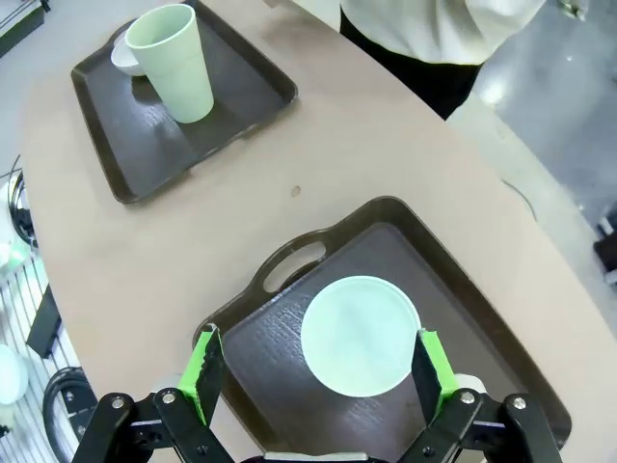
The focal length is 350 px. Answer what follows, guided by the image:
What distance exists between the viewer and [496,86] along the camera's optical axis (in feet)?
4.90

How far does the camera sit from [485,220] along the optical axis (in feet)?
1.32

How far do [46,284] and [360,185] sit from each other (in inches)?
23.57

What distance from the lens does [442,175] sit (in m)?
0.42

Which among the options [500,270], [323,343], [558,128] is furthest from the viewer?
[558,128]

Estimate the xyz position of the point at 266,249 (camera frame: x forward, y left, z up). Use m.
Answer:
(0.396, 0.053, -0.010)

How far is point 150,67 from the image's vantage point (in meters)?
0.33

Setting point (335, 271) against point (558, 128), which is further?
point (558, 128)

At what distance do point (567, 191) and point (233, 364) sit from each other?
5.427 feet

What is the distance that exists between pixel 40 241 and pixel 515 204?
0.68m

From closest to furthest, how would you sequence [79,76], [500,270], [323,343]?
[323,343]
[500,270]
[79,76]

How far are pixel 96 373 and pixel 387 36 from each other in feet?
2.18

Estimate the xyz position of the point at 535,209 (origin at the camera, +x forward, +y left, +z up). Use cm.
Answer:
(130.8, -97.0, 13.2)

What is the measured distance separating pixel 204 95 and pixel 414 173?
0.29 meters

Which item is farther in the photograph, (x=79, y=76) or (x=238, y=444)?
(x=79, y=76)

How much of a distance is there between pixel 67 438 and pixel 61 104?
605 millimetres

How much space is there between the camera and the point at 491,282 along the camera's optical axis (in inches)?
14.90

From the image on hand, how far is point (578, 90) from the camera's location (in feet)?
4.88

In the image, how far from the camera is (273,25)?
1.727 ft

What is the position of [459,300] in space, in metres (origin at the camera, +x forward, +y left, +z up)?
(0.369, -0.166, -0.068)

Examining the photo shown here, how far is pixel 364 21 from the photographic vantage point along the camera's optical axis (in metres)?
0.53

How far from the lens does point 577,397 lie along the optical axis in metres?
0.33

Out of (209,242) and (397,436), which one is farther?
(209,242)
